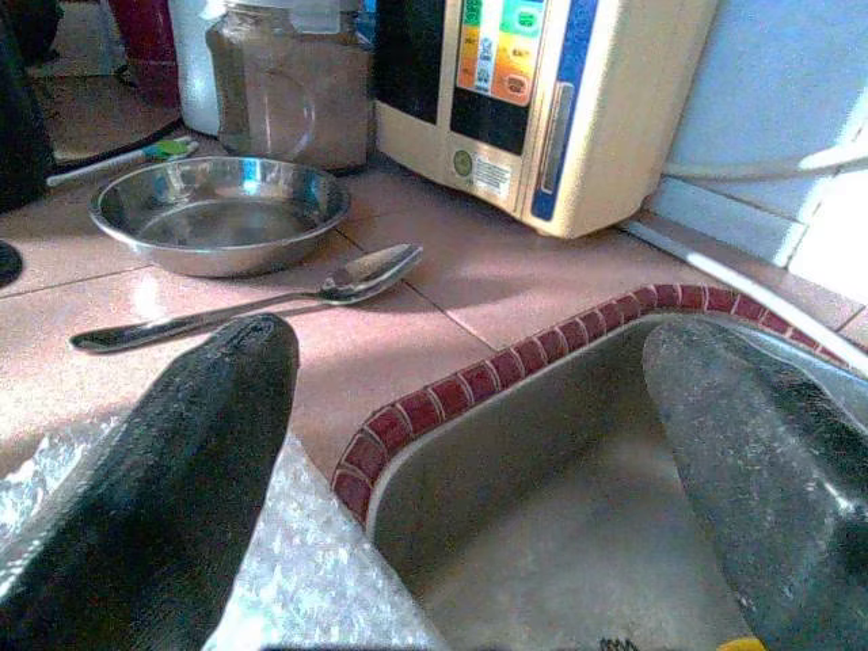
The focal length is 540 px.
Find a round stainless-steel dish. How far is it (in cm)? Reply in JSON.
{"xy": [214, 216], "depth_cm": 39.4}
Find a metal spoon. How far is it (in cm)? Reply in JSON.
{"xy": [375, 271], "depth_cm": 32.4}
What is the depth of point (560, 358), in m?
0.32
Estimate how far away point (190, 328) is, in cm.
28.6
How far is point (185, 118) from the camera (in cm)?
54.7
